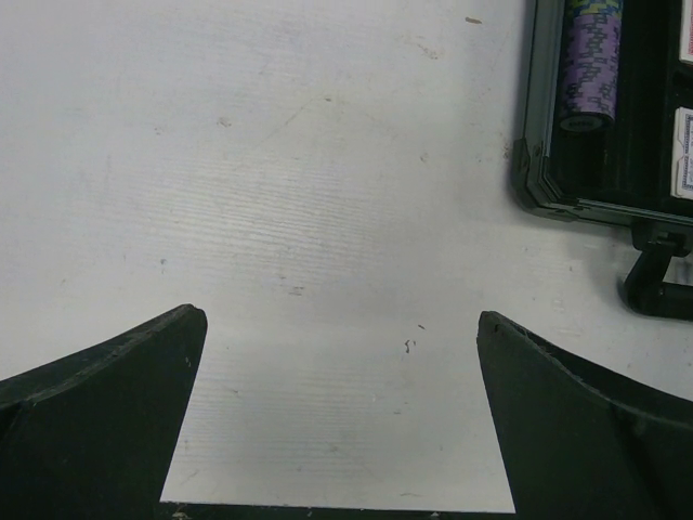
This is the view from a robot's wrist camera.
Prompt: What's the camera depth reading for the black case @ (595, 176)? Answer in centimetres. No need to be exact. Answer in a sentence.
Response: Along the camera's viewing axis, the black case is 32 cm out.

Prompt: How far should the hand move laterally to line up with the black case? Answer in centimetres. No need to be exact. Answer in a sentence.
Response: Laterally, the black case lies away from the gripper tips by 17 cm to the right.

